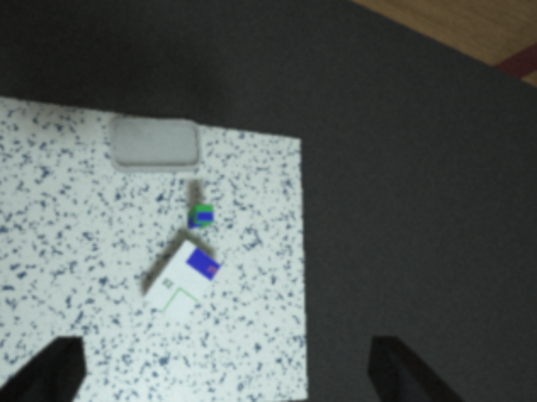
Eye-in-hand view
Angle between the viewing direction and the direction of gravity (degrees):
25
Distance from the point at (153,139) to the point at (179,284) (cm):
16.6
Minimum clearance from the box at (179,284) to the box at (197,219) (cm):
1.5
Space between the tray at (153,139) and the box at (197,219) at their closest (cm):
4.8
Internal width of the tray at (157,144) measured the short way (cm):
5.2
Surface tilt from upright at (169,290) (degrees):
90
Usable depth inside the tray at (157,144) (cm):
0.8
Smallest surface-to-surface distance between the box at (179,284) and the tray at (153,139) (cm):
8.0
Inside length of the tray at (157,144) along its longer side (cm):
9.3
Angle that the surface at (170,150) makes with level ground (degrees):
0
